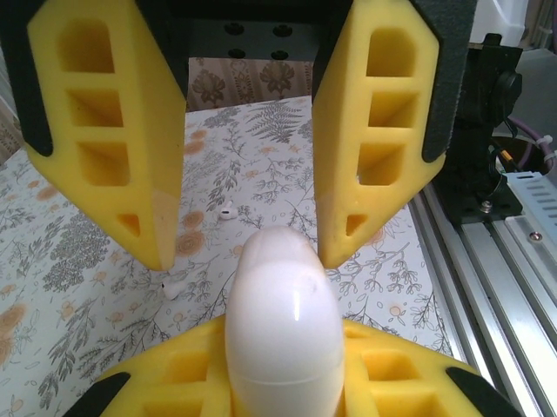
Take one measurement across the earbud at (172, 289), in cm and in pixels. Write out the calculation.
True size ≈ 2.3 cm
Edges: (162, 289), (185, 289)
Apparent size = 185 - 162 = 23 px
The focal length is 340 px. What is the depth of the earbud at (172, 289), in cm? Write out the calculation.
Distance from the camera = focal length × true size / apparent size = 340 × 2.3 / 23 = 34.0 cm
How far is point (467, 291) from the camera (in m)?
0.300
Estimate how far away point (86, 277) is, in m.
0.387
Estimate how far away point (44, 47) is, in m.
0.066
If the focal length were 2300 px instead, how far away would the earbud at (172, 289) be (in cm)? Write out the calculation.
Distance from the camera = focal length × true size / apparent size = 2300 × 2.3 / 23 = 230.0 cm
